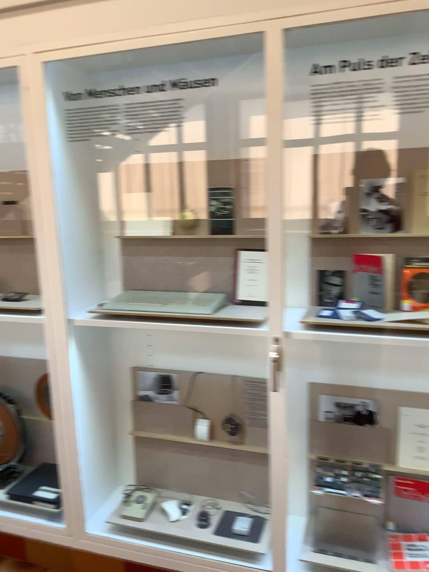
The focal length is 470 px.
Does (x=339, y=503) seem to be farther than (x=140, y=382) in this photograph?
No

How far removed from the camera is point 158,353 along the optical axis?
2.22 m

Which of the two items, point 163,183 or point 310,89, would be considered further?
point 163,183

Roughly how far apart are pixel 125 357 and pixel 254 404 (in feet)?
2.19

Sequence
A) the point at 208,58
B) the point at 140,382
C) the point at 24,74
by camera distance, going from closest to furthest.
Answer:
the point at 24,74
the point at 208,58
the point at 140,382

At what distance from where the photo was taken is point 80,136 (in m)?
2.08

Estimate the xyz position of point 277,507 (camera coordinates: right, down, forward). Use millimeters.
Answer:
(243, 872, 1817)

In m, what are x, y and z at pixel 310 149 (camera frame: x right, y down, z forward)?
(0.38, -0.51, 1.86)

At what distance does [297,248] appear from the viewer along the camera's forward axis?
192 centimetres

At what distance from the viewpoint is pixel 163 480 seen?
230 cm

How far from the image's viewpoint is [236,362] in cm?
206

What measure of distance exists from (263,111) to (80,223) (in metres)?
0.93

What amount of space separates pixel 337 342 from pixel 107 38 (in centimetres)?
135

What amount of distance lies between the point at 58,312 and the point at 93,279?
35cm

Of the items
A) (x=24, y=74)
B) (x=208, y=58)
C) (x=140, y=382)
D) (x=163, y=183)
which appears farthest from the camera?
(x=140, y=382)

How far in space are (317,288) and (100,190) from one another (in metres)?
1.05

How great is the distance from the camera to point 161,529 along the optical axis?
2.04m

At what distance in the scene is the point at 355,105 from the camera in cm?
154

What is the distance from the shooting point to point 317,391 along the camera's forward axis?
2.02 meters

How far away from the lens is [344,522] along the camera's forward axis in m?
2.07

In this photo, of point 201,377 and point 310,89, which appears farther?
point 201,377

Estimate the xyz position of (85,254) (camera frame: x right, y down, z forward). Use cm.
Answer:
(-58, -11, 215)

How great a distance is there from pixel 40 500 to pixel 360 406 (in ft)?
4.96
